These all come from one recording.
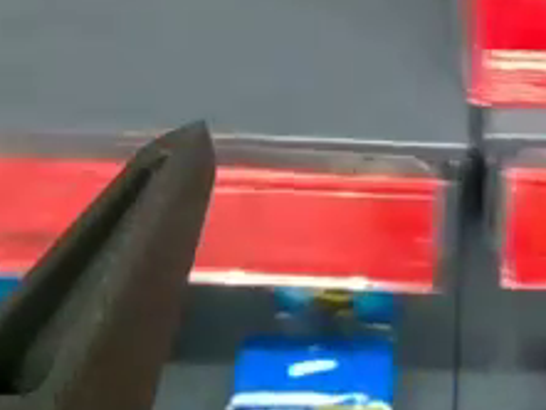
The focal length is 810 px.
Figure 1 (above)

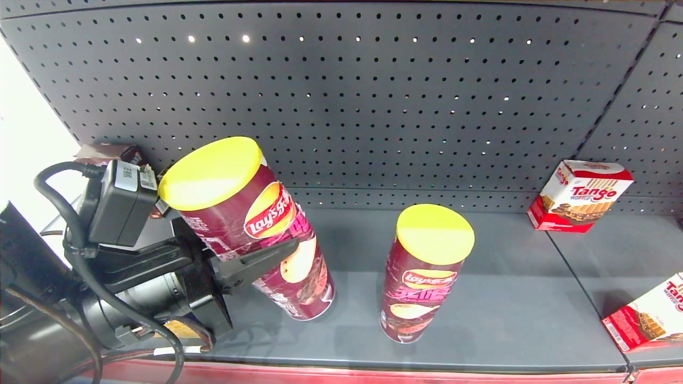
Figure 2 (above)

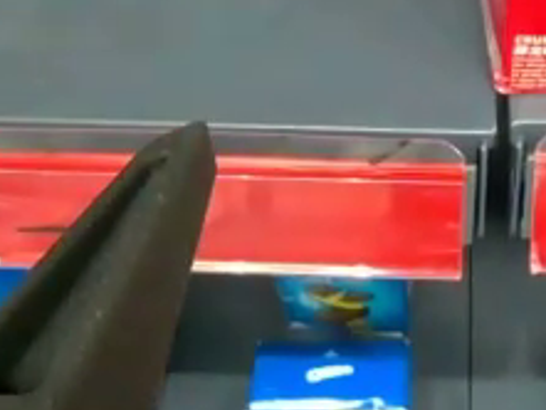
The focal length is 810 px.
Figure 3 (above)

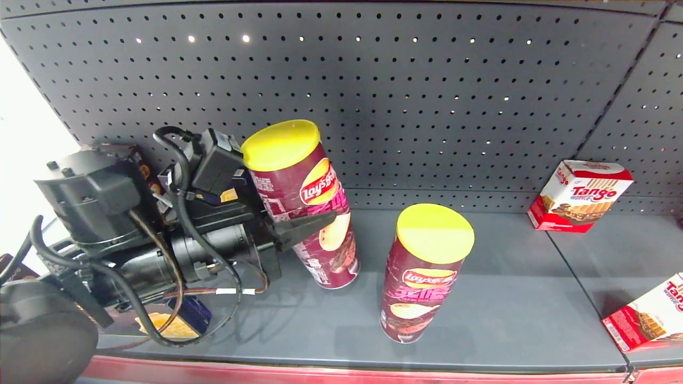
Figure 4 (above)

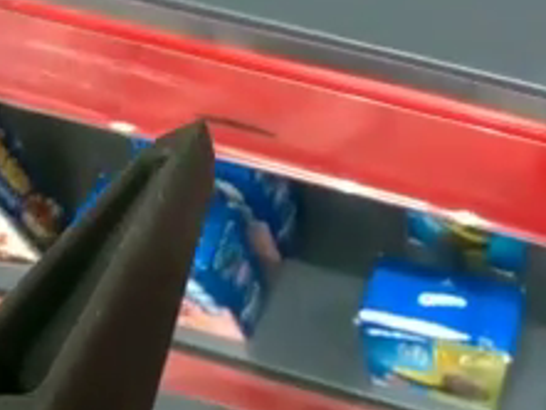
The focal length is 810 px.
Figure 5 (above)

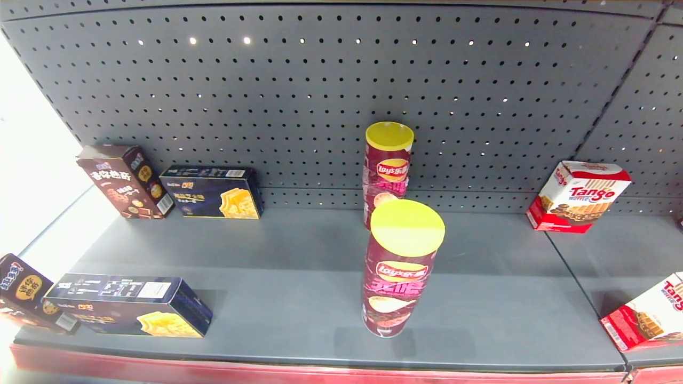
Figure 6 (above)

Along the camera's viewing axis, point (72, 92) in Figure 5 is 29 centimetres out.
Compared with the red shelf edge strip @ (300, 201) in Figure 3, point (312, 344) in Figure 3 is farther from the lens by 27 centimetres.
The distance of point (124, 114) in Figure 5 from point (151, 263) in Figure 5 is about 19 centimetres.
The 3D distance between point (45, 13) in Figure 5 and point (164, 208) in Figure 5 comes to 18 centimetres.
